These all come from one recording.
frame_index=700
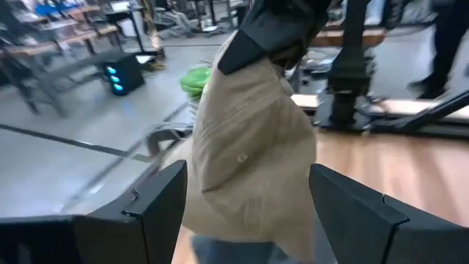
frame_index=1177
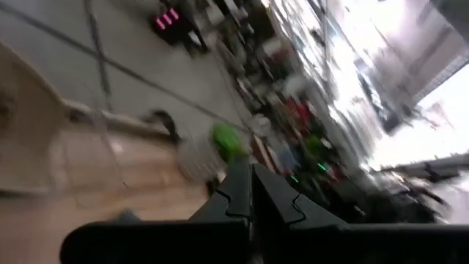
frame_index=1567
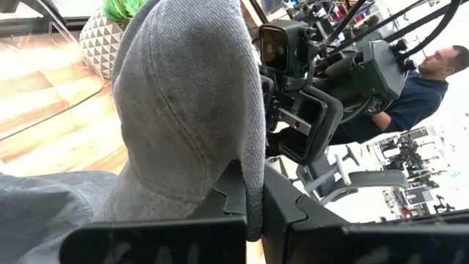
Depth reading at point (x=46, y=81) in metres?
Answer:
0.408
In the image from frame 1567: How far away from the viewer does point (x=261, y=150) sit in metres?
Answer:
0.089
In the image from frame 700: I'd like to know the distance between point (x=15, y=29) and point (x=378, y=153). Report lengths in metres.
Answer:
3.753
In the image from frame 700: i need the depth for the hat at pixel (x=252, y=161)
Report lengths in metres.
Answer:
0.207
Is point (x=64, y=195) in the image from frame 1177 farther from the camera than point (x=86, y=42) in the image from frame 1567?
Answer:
No
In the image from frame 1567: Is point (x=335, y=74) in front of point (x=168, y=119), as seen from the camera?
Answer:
No
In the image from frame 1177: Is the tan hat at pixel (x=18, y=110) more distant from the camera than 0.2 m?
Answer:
Yes
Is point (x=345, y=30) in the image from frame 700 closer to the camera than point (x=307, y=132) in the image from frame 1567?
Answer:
No
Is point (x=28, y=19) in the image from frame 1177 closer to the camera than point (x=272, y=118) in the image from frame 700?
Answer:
No
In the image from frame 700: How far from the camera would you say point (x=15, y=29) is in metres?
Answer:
2.669
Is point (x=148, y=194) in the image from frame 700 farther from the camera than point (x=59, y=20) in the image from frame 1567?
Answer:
No
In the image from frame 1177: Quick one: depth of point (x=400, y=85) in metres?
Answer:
3.712
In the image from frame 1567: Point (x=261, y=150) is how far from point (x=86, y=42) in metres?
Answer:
0.505
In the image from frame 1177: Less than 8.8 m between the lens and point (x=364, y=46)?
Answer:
Yes
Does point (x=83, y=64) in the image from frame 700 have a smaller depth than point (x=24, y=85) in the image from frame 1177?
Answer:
No
